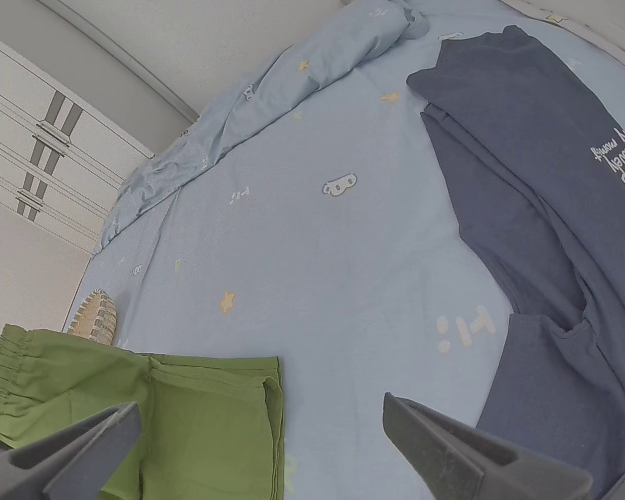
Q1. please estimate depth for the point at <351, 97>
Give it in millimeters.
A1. 495 millimeters

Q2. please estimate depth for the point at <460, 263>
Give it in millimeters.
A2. 241 millimeters

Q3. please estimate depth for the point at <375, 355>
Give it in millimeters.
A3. 235 millimeters

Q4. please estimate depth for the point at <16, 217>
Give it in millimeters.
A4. 1420 millimeters

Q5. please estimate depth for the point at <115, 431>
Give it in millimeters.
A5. 52 millimeters

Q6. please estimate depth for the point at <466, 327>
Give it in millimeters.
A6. 209 millimeters

